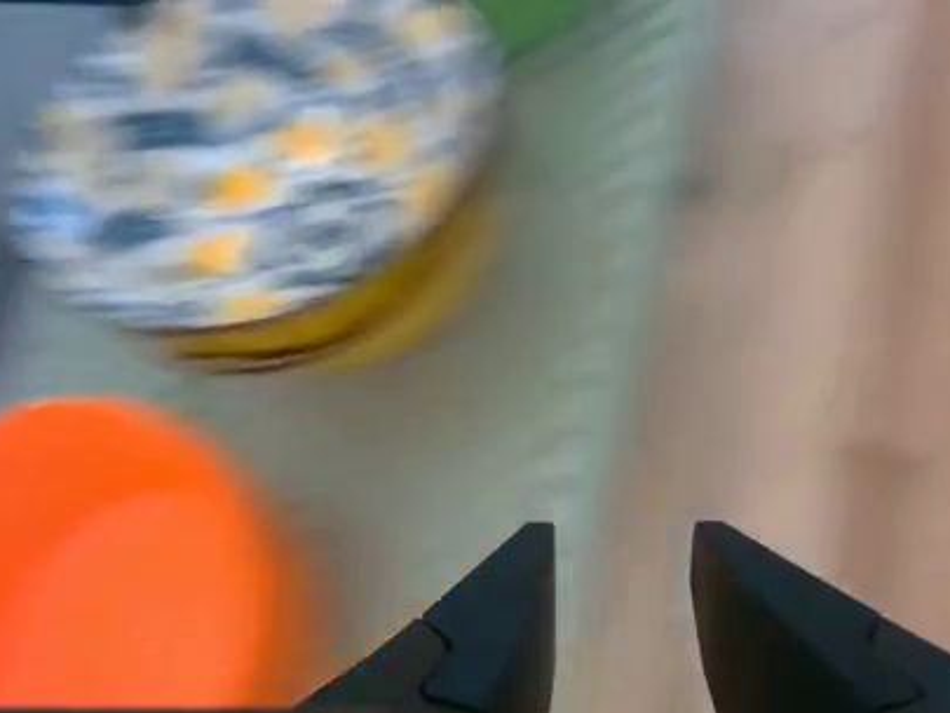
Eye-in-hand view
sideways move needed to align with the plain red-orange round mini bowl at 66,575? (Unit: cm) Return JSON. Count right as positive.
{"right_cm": -15.2}
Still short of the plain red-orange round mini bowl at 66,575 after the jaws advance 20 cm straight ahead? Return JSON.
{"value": false}
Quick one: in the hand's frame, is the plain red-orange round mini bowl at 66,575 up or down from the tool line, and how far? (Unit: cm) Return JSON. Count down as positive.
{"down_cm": 5.8}
